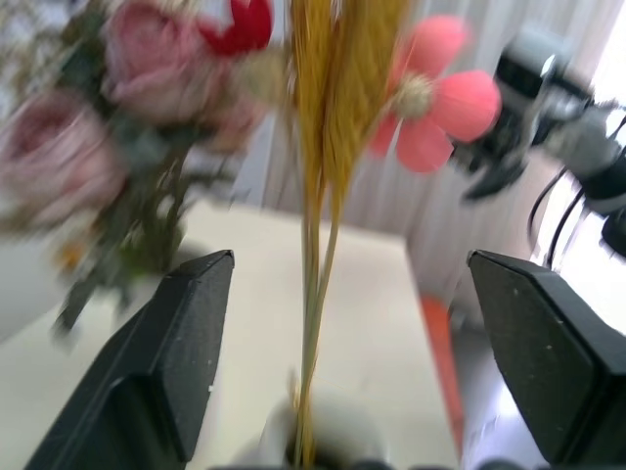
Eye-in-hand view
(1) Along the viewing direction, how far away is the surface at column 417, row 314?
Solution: 20.3 inches
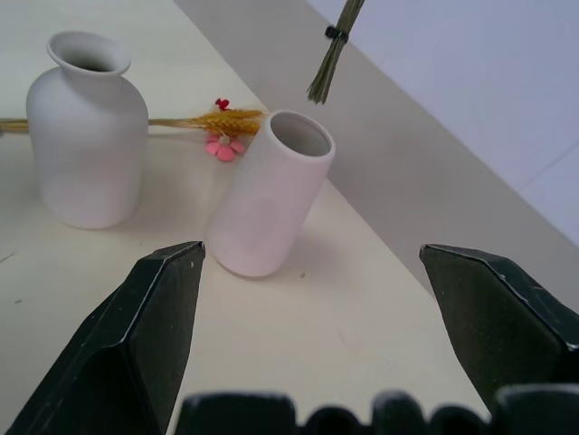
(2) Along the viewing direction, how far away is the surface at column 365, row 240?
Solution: 17.4 inches
